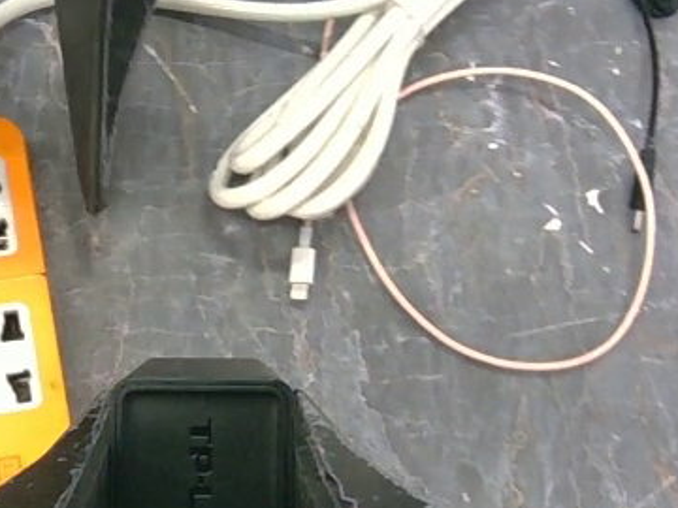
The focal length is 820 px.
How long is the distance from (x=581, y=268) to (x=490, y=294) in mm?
46

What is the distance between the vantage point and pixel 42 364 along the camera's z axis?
9.62 inches

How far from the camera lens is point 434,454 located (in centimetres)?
31.9

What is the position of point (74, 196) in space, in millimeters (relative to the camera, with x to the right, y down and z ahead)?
(-98, -21, 292)

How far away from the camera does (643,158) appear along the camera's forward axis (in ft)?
1.28

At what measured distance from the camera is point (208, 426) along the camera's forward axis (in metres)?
0.11

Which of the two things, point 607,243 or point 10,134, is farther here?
point 607,243

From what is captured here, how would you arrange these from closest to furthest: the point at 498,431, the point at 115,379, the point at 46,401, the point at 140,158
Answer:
1. the point at 46,401
2. the point at 115,379
3. the point at 140,158
4. the point at 498,431

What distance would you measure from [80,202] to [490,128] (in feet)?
0.58

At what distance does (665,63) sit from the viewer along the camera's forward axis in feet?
1.35

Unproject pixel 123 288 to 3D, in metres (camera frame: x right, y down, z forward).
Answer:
(-0.079, 0.013, 0.290)

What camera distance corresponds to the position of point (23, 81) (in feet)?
0.97

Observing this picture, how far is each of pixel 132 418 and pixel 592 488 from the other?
273 millimetres

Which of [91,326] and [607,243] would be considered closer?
[91,326]

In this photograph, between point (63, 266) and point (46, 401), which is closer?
point (46, 401)

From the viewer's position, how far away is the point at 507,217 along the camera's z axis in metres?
0.36

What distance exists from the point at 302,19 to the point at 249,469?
0.802ft

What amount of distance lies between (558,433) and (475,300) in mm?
64

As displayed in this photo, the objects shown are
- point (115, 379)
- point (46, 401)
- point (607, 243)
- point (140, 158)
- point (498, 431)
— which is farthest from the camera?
point (607, 243)

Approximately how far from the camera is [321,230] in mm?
325

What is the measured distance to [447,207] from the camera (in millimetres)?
348

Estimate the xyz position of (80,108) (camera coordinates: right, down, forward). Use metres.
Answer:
(-0.080, -0.045, 0.244)

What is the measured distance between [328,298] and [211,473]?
8.18 inches
